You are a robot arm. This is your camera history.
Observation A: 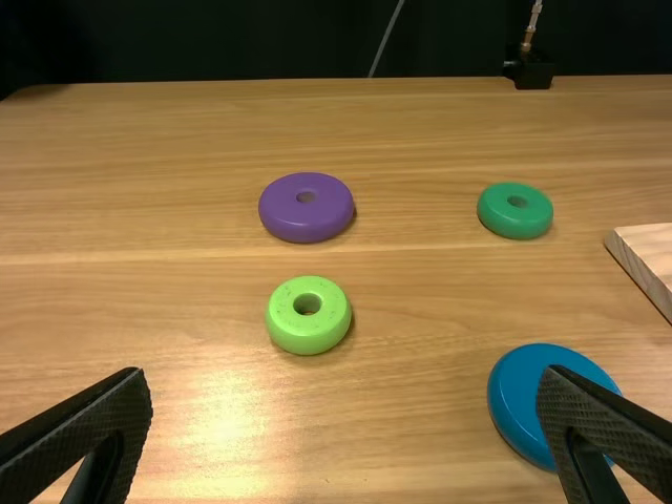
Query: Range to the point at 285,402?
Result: It's roughly 221 mm from the lens.
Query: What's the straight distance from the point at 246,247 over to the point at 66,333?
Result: Straight line: 128 mm.
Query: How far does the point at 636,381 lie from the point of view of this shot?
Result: I'd say 231 mm.
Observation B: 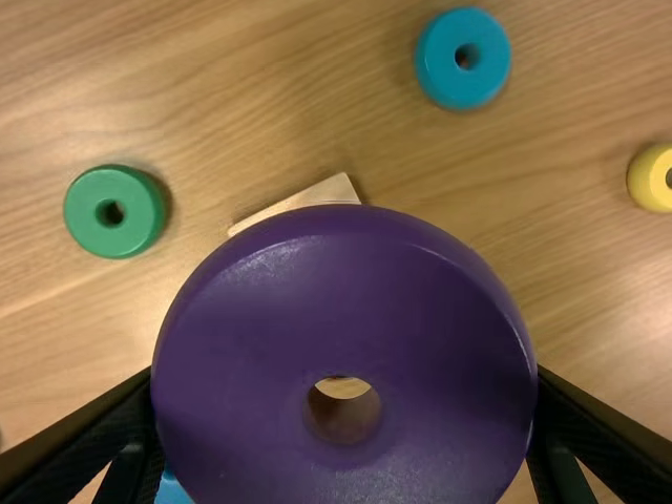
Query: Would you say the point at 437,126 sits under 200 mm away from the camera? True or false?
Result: False
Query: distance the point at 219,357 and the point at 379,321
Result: 29 mm
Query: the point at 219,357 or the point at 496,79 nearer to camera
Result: It's the point at 219,357.
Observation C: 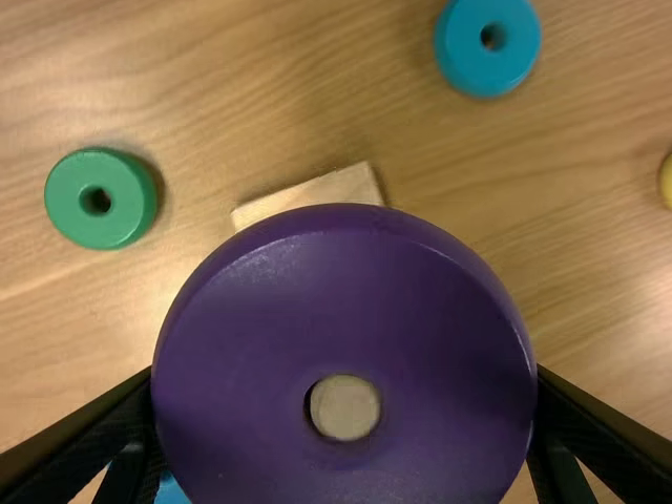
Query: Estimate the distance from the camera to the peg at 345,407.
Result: Approximately 75 mm.
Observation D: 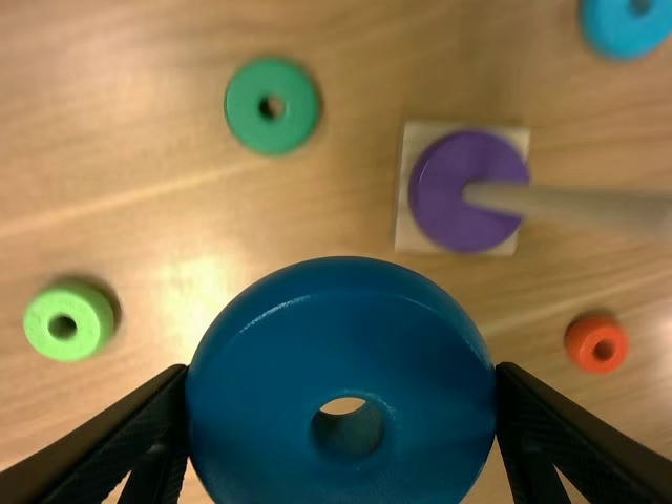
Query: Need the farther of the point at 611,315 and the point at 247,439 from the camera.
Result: The point at 611,315, it's more distant.
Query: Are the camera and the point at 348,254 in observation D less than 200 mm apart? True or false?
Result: False
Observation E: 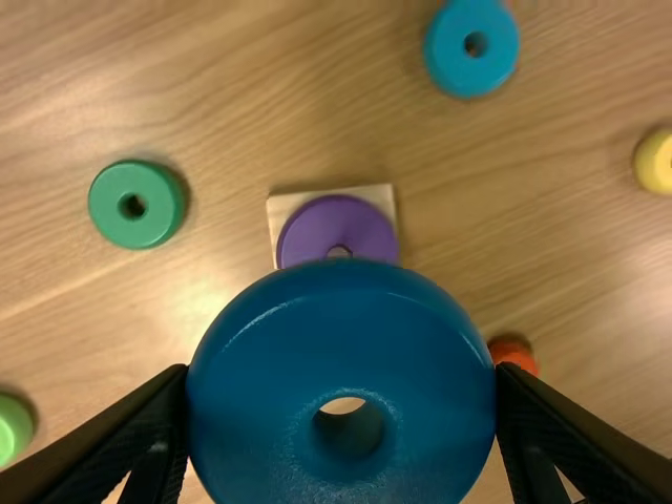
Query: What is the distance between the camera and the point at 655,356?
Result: Depth: 339 mm.
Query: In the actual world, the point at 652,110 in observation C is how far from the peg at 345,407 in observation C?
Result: About 310 mm apart.
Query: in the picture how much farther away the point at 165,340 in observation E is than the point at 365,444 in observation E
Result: Approximately 204 mm.
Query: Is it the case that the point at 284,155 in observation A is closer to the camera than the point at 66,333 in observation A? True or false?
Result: False
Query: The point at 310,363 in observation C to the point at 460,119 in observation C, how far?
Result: It's about 227 mm.
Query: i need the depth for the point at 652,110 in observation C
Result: I'd estimate 271 mm.
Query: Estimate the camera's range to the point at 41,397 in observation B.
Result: The point at 41,397 in observation B sits about 274 mm away.
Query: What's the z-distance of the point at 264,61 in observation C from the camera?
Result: 240 mm or so.
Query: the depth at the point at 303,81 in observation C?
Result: I'd say 245 mm.
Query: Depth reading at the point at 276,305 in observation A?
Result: Roughly 246 mm from the viewpoint.
